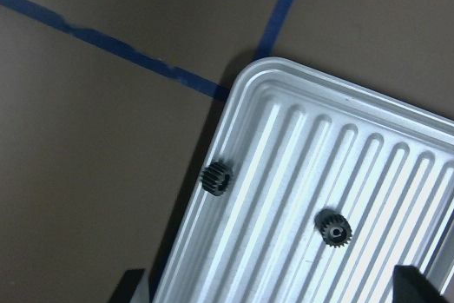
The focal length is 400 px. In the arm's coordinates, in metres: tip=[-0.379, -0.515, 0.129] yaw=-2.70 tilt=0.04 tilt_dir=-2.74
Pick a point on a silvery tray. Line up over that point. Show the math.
Silvery tray: at (365, 184)
Where the gripper would land: (247, 189)
Offset right in the image: about 0.088 m
Offset up in the image: about 0.001 m
Image right, in the arm's axes = (cos(yaw), sin(yaw)) = (cos(-2.70), sin(-2.70)) = (-0.904, -0.427)
Image up, in the arm's axes = (-sin(yaw), cos(yaw)) = (0.427, -0.904)
Move = offset right * image right + offset up * image up = 0.088 * (-0.904, -0.427) + 0.001 * (0.427, -0.904) = (-0.079, -0.038) m
Goal = tip + move = (-0.379, -0.515) + (-0.079, -0.038) = (-0.458, -0.553) m
Length of the move = sqrt((-0.079)^2 + (-0.038)^2) = 0.088 m
Already lined up (within 0.02 m)? 0.088 >= 0.02, so no
